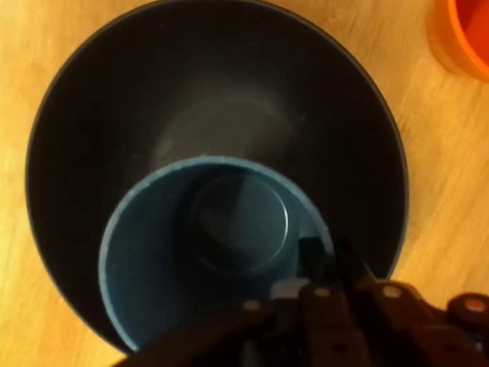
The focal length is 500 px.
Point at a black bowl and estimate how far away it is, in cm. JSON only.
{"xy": [209, 76], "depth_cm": 26.0}
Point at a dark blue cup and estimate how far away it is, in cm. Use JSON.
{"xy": [209, 222], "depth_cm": 23.1}
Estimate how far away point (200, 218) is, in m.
0.230
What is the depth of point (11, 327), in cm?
32.6
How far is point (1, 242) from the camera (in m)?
0.313
